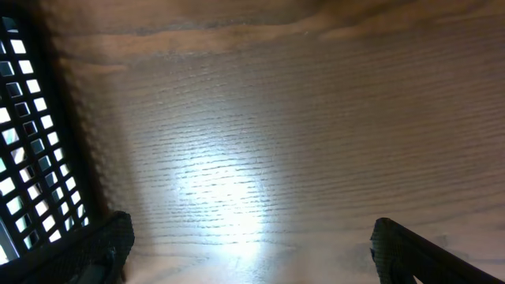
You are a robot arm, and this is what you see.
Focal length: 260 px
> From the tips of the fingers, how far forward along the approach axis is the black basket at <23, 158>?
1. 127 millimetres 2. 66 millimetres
2
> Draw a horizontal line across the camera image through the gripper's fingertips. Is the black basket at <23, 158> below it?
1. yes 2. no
2
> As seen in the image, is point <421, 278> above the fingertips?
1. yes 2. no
2
